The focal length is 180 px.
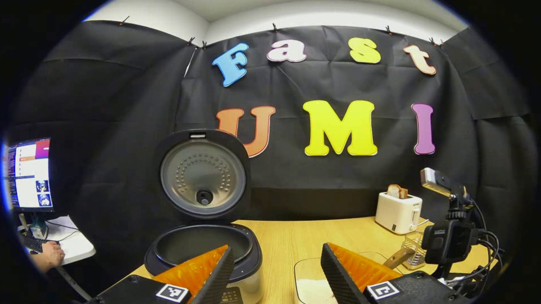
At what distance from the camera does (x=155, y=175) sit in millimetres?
324

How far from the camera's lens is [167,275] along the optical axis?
0.231 feet

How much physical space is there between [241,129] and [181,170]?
1.724 feet

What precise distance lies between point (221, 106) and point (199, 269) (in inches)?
36.05

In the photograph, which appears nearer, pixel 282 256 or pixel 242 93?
pixel 282 256

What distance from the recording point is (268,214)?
77.4 centimetres

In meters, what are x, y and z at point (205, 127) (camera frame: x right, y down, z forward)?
(-0.335, -0.149, 0.872)

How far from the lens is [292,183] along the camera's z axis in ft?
2.495

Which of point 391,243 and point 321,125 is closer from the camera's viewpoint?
point 391,243

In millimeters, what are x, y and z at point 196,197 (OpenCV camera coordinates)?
(-169, 113, 365)

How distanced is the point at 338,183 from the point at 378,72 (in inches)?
25.87

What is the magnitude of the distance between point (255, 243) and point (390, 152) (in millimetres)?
690

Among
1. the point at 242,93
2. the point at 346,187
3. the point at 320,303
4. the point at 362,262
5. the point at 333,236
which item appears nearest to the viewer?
the point at 362,262

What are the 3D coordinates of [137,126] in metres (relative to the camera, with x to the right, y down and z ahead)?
(-0.672, -0.172, 0.718)

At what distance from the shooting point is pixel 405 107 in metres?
0.630

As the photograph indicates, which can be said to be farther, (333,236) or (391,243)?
(333,236)

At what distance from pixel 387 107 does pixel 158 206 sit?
1244 millimetres

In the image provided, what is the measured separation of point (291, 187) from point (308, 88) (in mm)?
524

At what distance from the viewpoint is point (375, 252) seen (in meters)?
0.368

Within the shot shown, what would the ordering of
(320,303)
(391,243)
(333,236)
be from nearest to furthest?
(320,303) → (391,243) → (333,236)

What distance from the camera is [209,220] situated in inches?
14.17

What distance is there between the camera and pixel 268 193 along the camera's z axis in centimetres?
77.9

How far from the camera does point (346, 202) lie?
0.704 meters
